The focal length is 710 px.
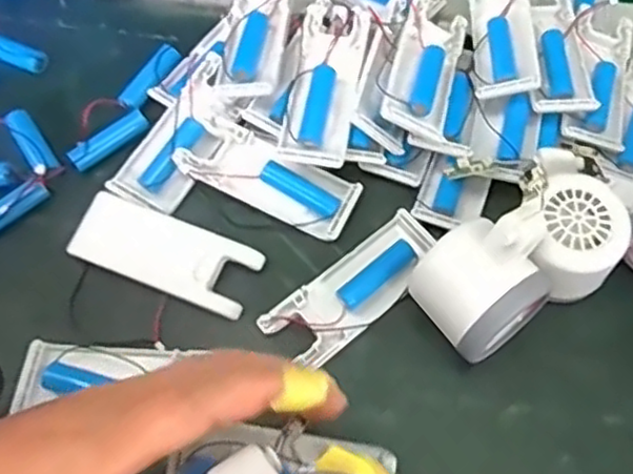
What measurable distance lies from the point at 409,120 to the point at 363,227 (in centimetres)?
6.9

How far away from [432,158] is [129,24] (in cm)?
23.0

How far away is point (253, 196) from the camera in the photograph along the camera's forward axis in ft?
1.384

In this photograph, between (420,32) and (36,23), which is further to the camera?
(36,23)

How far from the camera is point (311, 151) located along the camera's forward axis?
404 mm

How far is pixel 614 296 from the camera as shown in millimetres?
391

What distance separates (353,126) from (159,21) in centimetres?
17.1

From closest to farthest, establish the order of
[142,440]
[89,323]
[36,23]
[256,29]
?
[142,440], [89,323], [256,29], [36,23]

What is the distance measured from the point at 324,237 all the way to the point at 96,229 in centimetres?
12.8

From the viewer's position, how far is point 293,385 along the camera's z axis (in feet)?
0.856

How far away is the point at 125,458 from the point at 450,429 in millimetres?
180

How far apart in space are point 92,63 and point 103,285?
0.536 feet

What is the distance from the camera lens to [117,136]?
0.444 meters

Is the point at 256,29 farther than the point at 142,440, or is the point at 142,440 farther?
the point at 256,29

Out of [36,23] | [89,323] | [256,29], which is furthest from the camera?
[36,23]

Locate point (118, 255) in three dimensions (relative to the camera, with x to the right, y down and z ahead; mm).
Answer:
(-108, 8, 410)

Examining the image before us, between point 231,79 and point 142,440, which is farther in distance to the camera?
point 231,79

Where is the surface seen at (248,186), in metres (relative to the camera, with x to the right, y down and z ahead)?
(-0.038, -0.031, 0.423)

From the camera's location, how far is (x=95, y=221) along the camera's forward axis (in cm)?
41.7

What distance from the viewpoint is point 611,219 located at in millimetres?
358

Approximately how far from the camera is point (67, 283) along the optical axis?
41.1cm

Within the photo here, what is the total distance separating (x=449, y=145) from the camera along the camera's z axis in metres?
0.401

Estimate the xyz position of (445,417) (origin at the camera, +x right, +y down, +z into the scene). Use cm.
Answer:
(6.8, 9.2, 37.1)
